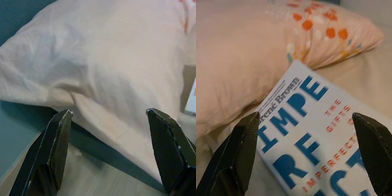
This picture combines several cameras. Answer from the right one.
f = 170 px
**Which of the book seen at (313, 139) and point (284, 95) is at the front, depth-wise?**
the book seen at (313, 139)

**Which of point (318, 60) and point (374, 45) is at the front, depth-wise?**
point (318, 60)

**Which of point (275, 67) and point (287, 114) is at the front, depth-wise?**
point (287, 114)

**Which of point (243, 172) and point (369, 8) is at the front, depth-wise?**
point (243, 172)

